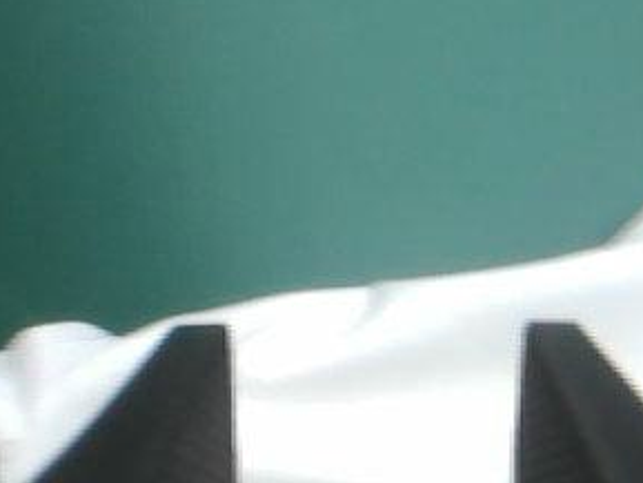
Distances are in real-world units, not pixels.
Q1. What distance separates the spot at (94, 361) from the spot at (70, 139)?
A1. Roughly 66 mm.

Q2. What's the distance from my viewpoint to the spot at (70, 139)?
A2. Roughly 331 mm.

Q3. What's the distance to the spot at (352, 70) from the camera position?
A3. Roughly 335 mm.

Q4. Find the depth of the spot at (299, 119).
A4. Roughly 333 mm.

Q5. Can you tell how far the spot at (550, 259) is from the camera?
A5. Roughly 327 mm.

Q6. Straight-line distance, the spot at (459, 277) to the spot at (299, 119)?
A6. Roughly 68 mm.

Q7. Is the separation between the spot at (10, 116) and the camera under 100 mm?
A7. No.

